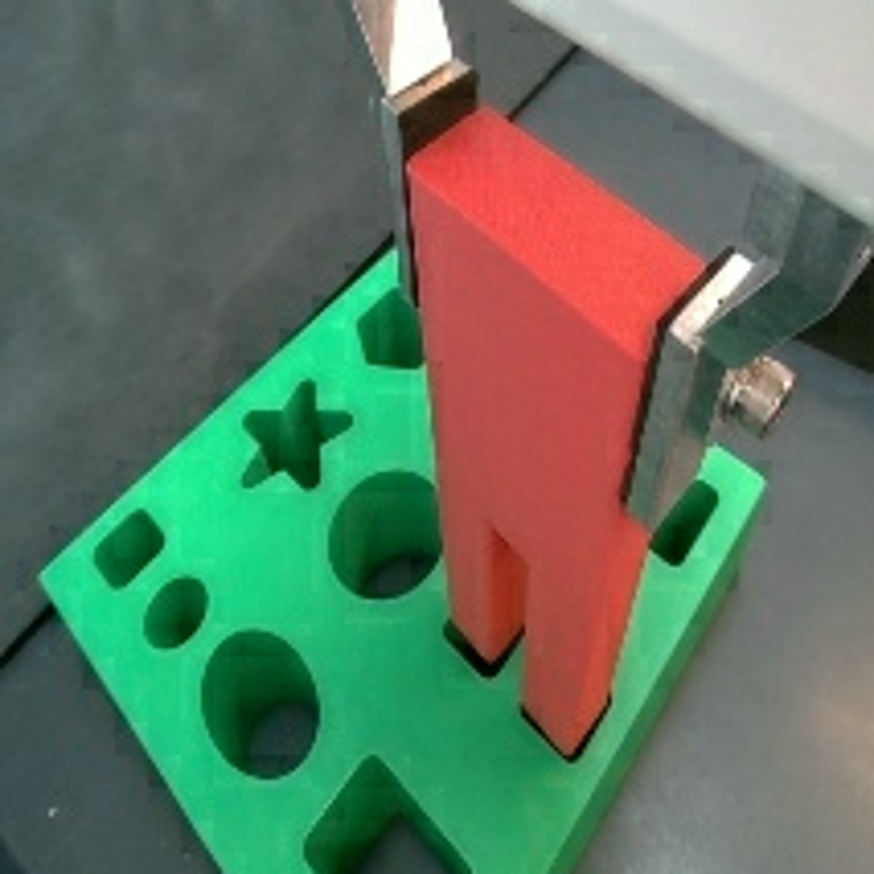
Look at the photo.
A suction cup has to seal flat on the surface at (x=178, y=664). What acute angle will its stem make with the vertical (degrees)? 1
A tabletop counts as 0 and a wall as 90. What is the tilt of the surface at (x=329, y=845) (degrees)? 88
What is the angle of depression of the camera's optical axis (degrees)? 45
